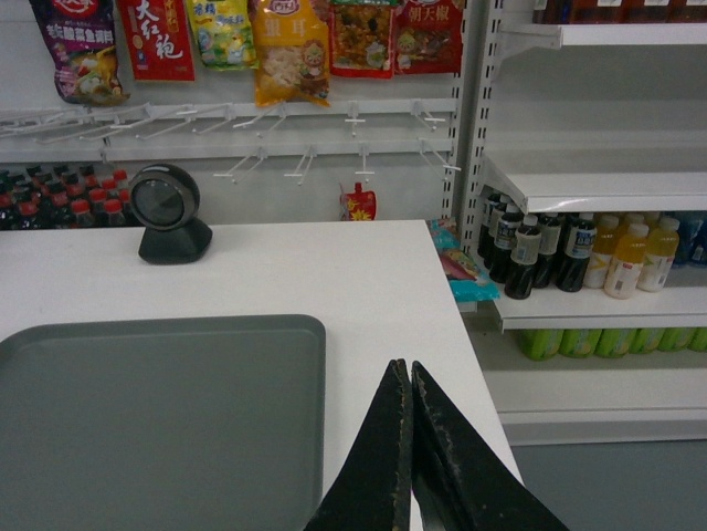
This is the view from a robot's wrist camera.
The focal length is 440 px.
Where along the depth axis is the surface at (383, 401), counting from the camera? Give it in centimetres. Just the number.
8.3

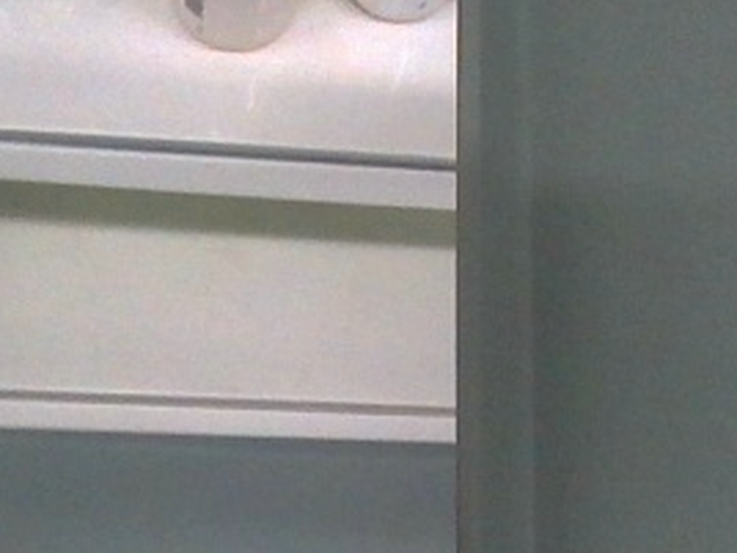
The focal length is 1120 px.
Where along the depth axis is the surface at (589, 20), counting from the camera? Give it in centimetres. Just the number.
13.5

